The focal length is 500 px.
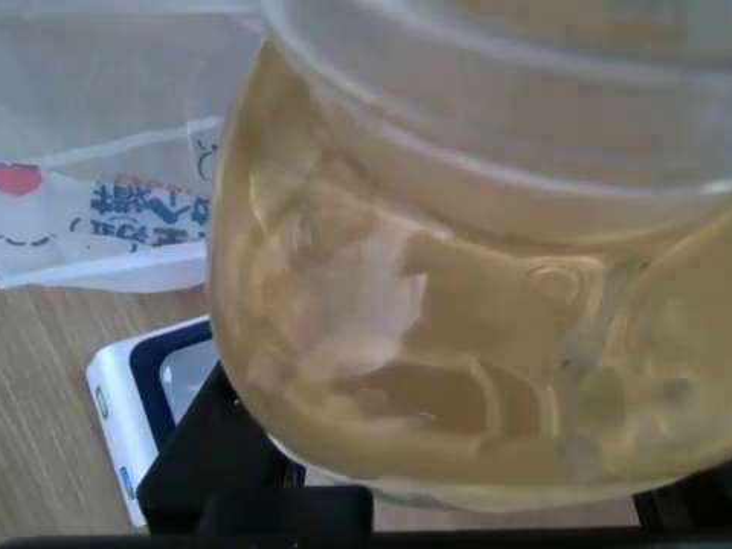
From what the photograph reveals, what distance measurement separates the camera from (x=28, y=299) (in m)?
0.306

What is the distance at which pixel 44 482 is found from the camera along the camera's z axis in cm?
28.5

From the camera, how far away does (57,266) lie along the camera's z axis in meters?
0.279

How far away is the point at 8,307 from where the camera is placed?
0.301 metres

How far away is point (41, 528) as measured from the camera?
273mm

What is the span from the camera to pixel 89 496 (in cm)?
29.1

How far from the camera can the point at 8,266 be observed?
0.266 metres
